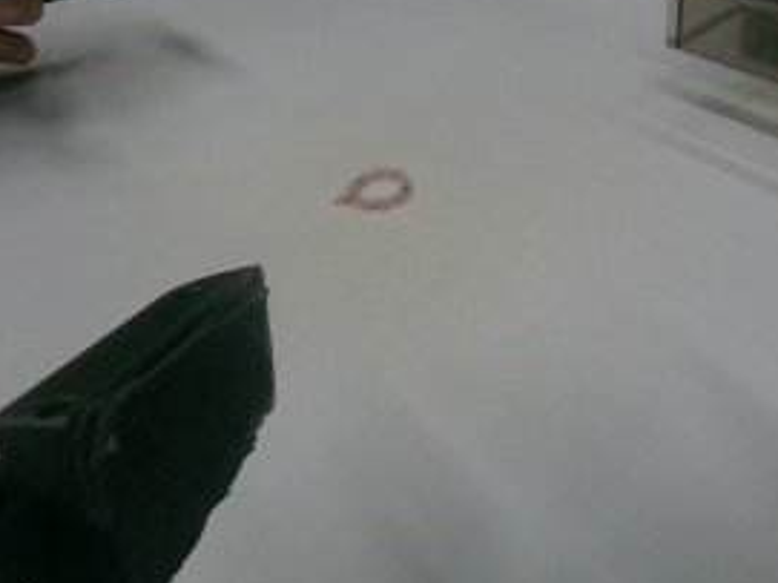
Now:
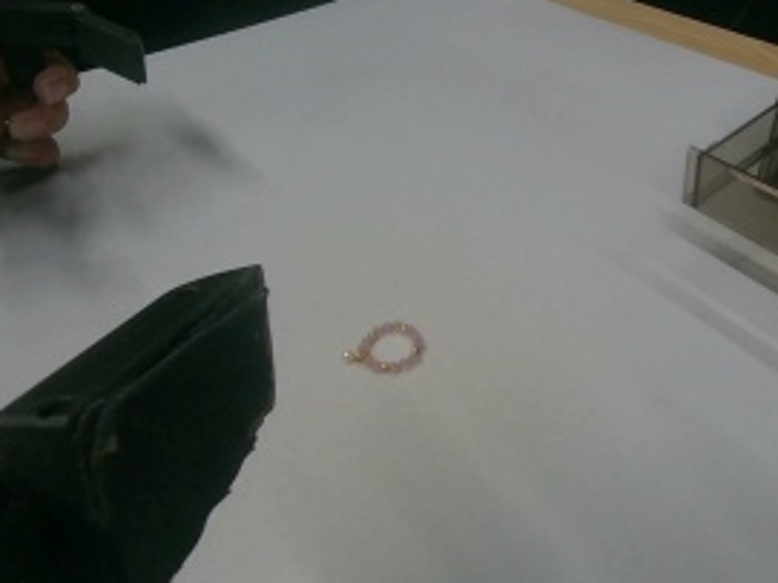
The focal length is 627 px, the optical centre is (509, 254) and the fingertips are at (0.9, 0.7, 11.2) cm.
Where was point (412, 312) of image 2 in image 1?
[398, 161]
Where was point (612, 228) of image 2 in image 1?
[598, 90]
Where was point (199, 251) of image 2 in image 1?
[185, 132]
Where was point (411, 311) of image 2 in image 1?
[397, 160]
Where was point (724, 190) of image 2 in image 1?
[711, 32]
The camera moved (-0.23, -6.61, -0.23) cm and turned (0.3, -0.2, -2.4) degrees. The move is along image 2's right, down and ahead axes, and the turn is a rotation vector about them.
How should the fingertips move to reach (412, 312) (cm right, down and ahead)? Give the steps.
Same point in image 1: (398, 161)
Lens distortion: small
With the camera's turn undone = (398, 161) rotated by (-0.3, 0.2, 2.4) degrees = (404, 160)
Parallax in y = 160 - 312 = -152 px
Pixels from centre = 160 - 254 = -94 px
Depth = (focal length * move down - pixels from centre * move ahead) / parallax = (627 * (-6.61) - (-94) * (-0.23)) / (-152) = (-4144.47 - 21.62) / (-152) = -4166.09 / (-152) = 27.4 cm
Right of the camera = (x - centre x) * depth / focal length = (412 - 509) * 27.4 / 627 = -4.2 cm
Down from the camera = (y - centre y) * depth / focal length = (312 - 254) * 27.4 / 627 = 2.5 cm
From the fingertips = (right, down, depth) - fingertips = (-4.2, 2.5, 27.4) - (0.9, 0.7, 11.2) = (-5.1, 1.8, 16.2) cm
Between the fingers? no
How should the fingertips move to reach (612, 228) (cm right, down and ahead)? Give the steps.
Same point in image 1: (598, 90)
Lens distortion: small
With the camera's turn undone = (598, 90) rotated by (-0.3, 0.2, 2.4) degrees = (607, 97)
Parallax in y = 97 - 228 = -131 px
Pixels from centre = 97 - 254 = -157 px
Depth = (focal length * move down - pixels from centre * move ahead) / parallax = (627 * (-6.61) - (-157) * (-0.23)) / (-131) = (-4144.47 - 36.11) / (-131) = -4180.58 / (-131) = 31.9 cm
Right of the camera = (x - centre x) * depth / focal length = (612 - 509) * 31.9 / 627 = 5.2 cm
Down from the camera = (y - centre y) * depth / focal length = (228 - 254) * 31.9 / 627 = -1.3 cm
From the fingertips = (right, down, depth) - fingertips = (5.2, -1.3, 31.9) - (0.9, 0.7, 11.2) = (4.3, -2.0, 20.7) cm
Between the fingers? no
